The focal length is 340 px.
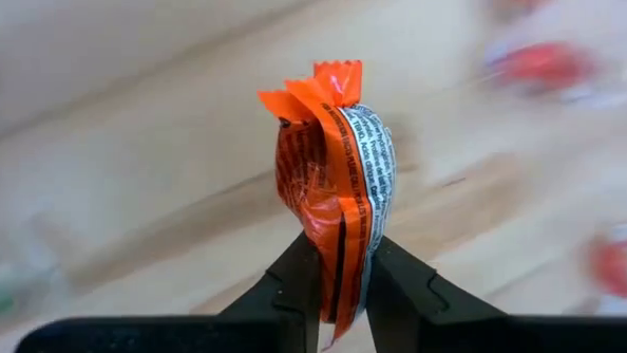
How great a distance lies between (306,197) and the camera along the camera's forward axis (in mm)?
87

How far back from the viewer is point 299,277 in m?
0.072

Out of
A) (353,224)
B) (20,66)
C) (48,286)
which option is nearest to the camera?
(353,224)

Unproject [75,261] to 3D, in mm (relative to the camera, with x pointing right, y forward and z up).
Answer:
(-101, 142, -36)

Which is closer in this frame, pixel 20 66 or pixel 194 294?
pixel 20 66

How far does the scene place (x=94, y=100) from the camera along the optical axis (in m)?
0.127

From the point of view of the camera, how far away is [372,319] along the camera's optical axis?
88 mm

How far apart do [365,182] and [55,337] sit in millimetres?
63

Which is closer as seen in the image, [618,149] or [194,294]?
[194,294]

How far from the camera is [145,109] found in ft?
0.432

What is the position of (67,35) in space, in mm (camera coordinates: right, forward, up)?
(-86, 119, 49)

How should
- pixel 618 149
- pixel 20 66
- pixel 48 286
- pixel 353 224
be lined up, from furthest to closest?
pixel 618 149
pixel 48 286
pixel 20 66
pixel 353 224

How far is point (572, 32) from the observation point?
0.544ft

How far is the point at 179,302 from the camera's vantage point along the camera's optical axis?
0.522 ft

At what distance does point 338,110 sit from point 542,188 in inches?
6.38

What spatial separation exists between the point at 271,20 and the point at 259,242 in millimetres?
95

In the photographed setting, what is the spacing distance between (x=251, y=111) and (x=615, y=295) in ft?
0.897

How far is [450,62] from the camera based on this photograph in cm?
15.5

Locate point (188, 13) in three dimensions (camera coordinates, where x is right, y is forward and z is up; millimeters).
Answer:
(-46, 126, 60)

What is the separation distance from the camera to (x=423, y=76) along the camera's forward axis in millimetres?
155

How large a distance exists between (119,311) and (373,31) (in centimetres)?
16.7

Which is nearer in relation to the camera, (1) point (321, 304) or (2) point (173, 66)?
(1) point (321, 304)

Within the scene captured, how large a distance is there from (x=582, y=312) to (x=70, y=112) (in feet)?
1.040
